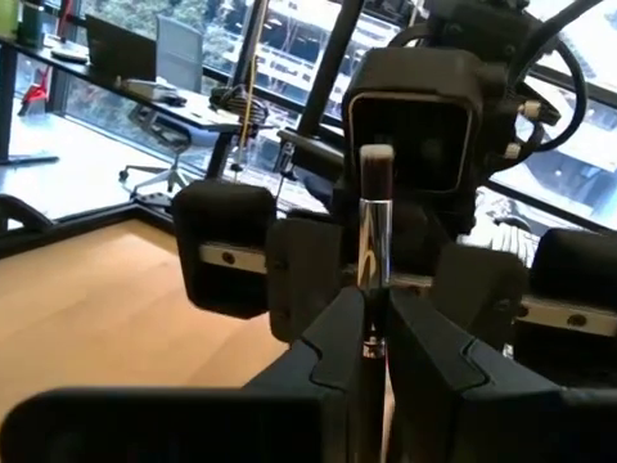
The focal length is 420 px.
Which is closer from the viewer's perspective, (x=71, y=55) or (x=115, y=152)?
(x=71, y=55)

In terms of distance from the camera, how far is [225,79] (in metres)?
3.234

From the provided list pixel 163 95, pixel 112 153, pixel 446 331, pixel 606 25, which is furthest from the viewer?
pixel 112 153

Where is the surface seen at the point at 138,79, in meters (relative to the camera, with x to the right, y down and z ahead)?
(-0.844, -0.759, 2.136)

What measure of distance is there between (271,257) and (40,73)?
426.3 centimetres

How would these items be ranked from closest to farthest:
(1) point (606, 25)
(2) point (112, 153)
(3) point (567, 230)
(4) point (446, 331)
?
(4) point (446, 331) < (3) point (567, 230) < (1) point (606, 25) < (2) point (112, 153)

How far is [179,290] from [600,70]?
3.033m

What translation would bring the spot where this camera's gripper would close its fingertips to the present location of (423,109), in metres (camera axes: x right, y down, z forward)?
(0.024, -0.064, 0.041)

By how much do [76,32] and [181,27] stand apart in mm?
1072

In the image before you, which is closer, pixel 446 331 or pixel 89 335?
pixel 446 331

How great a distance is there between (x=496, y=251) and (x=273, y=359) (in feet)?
1.144

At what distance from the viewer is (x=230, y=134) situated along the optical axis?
2.209 m

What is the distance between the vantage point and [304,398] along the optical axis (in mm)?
36

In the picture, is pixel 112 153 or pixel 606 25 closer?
pixel 606 25

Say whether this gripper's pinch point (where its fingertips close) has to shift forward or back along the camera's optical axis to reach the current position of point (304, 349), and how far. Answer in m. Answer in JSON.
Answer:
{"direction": "back", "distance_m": 0.037}

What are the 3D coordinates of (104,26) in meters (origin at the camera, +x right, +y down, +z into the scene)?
(-0.993, -1.004, 2.107)

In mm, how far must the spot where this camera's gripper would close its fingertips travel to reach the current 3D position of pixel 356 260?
52

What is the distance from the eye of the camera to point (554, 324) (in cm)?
15.3

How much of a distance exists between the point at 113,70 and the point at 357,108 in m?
2.342

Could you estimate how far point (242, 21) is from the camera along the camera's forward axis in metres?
3.112

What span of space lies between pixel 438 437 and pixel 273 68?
3.316m

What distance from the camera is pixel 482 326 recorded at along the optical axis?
0.135 metres

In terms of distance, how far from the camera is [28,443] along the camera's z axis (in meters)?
0.038

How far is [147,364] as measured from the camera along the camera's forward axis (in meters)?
0.384

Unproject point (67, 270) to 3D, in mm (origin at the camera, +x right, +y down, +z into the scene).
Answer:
(-263, 43, 472)

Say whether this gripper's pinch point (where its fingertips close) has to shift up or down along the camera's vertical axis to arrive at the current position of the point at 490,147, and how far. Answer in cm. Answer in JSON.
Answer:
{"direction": "up", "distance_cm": 5.4}

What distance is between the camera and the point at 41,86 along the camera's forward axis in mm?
3613
